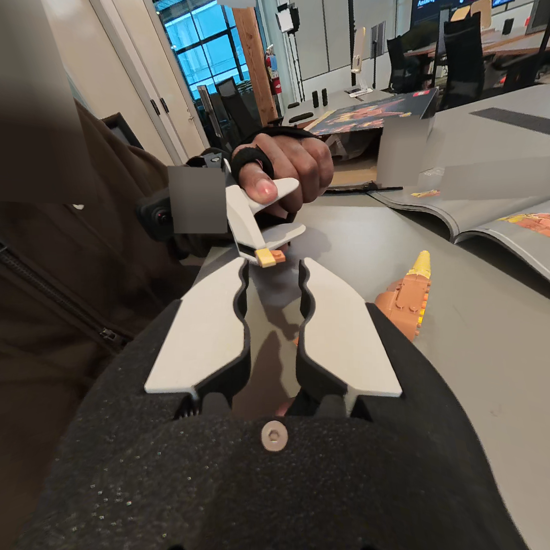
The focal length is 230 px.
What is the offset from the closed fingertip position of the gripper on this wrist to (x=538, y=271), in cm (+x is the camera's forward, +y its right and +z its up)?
(3.9, 21.0, -0.6)

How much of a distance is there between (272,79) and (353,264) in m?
2.962

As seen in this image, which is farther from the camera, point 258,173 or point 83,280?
point 83,280

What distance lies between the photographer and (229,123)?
2781mm

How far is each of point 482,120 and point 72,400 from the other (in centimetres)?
82.2

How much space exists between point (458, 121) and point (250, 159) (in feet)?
2.084

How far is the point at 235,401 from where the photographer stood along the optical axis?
0.618 ft

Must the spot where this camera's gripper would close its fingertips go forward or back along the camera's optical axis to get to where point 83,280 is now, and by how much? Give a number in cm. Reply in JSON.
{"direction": "forward", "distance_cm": 8.4}

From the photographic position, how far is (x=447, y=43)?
175.1 cm

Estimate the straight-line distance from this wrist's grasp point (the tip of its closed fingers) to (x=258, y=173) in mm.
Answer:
65

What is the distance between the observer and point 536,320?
0.175 meters

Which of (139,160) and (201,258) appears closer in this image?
(139,160)

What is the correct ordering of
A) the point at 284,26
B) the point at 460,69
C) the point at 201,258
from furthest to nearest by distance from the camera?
the point at 284,26, the point at 460,69, the point at 201,258

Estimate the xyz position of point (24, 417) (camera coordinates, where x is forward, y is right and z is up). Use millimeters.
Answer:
(162, -176, -100)

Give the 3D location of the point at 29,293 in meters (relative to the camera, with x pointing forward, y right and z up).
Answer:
(0.185, -0.196, -0.015)

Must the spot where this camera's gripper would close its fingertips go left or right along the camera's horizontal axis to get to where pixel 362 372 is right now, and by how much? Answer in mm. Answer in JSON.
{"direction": "right", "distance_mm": 26}

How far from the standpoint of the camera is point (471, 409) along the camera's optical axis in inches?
5.74

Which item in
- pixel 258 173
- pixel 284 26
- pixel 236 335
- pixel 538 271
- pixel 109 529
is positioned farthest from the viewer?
pixel 284 26

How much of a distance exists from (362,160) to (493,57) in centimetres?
268.5

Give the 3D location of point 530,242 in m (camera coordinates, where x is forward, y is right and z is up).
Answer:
(0.198, 0.219, 0.028)

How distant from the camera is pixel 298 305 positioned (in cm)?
24.9

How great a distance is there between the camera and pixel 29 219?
19.8 cm

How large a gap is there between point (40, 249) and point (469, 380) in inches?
13.79

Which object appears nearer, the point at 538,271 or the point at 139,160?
the point at 538,271

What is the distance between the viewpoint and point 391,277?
0.243 metres

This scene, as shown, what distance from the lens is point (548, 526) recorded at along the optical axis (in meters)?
0.107

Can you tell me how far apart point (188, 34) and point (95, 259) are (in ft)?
20.851
